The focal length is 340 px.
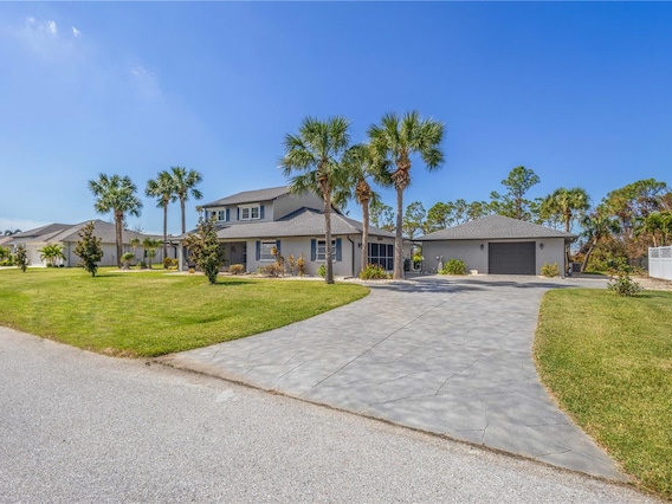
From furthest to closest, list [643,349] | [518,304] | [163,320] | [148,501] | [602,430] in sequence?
[518,304] > [163,320] > [643,349] > [602,430] > [148,501]

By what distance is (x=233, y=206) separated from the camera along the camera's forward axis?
28105mm

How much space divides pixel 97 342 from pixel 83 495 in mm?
5359

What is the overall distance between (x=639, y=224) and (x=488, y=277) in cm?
2094

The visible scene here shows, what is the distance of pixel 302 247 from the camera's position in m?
22.1

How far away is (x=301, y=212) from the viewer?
27342 mm

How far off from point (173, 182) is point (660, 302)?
35233 mm

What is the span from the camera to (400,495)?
236 cm

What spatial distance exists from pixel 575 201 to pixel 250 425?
1455 inches

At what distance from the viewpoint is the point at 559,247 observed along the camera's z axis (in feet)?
75.0

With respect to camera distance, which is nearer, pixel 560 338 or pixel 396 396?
pixel 396 396

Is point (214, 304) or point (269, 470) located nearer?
point (269, 470)

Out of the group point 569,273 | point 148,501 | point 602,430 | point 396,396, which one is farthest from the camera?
point 569,273

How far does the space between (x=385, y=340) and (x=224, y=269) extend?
72.5 ft

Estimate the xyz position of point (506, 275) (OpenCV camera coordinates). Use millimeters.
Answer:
(11897, 1598, 24041)

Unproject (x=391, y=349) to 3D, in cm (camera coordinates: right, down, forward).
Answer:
(98, 174, 612)

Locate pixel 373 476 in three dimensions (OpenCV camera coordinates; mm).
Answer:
(280, 1695, 2585)

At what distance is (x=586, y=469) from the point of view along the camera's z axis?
2.72 meters

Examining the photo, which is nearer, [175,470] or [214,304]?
[175,470]

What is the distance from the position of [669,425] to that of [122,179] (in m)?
41.4

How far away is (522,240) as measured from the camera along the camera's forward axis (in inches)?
929

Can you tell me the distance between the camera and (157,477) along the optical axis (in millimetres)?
2552

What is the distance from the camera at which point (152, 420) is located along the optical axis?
3502mm
